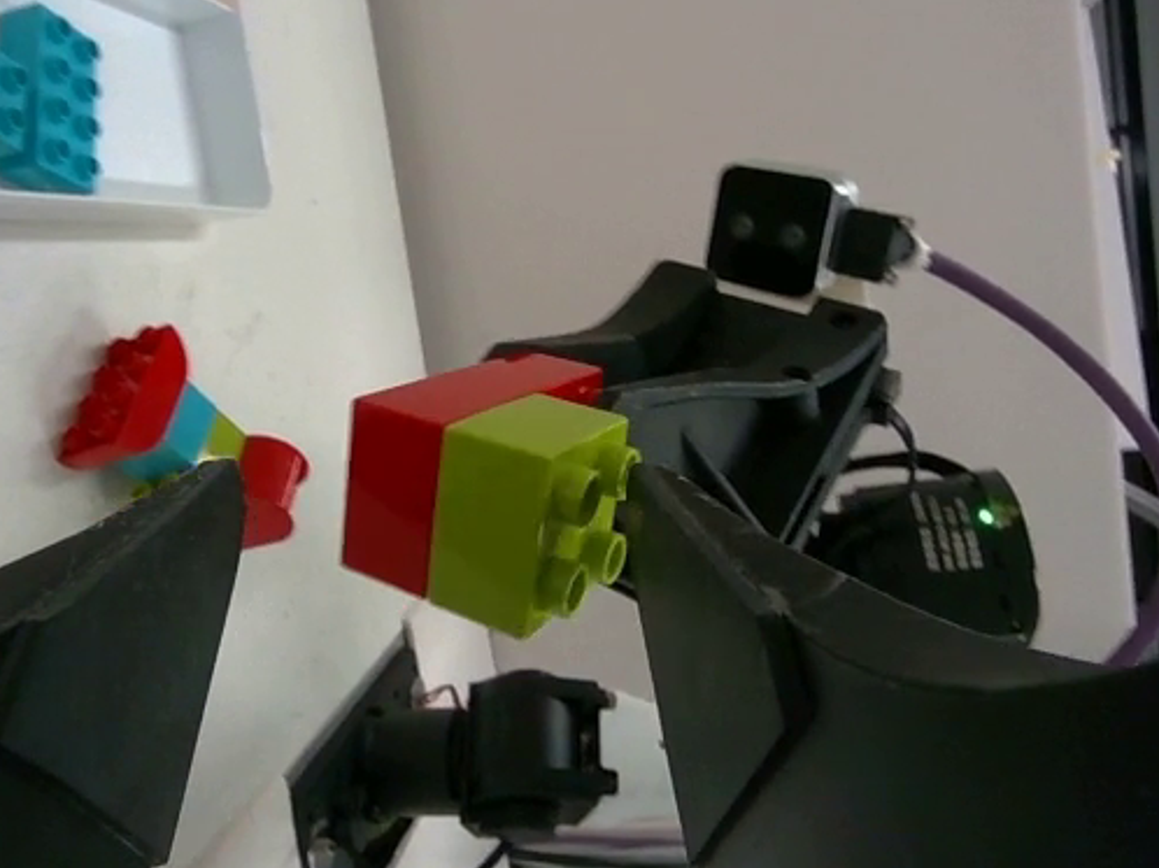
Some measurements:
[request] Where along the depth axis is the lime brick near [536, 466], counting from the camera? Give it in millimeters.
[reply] about 141 mm
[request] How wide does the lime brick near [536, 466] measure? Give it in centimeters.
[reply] about 2.9 cm
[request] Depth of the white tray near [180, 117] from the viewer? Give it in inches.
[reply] about 17.7 in
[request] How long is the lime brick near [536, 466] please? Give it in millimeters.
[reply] about 42 mm
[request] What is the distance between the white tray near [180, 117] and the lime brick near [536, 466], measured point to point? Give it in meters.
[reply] about 0.375 m
